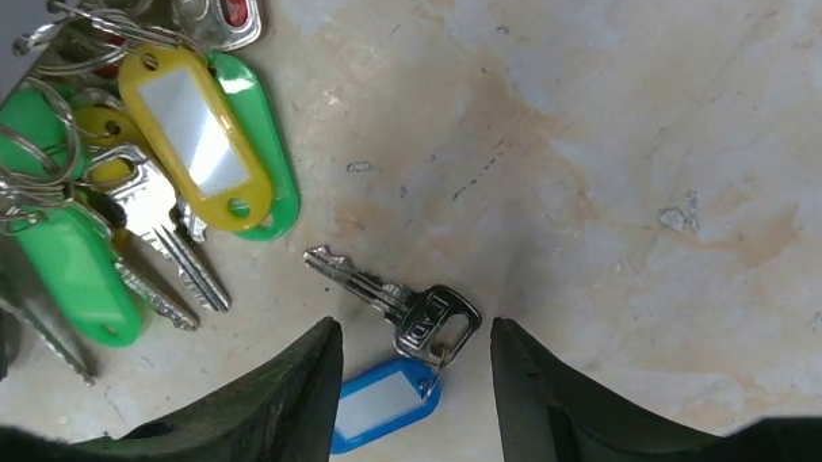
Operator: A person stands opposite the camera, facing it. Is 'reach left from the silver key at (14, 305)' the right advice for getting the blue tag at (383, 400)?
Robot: yes
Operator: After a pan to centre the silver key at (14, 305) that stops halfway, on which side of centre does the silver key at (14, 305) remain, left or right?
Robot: left
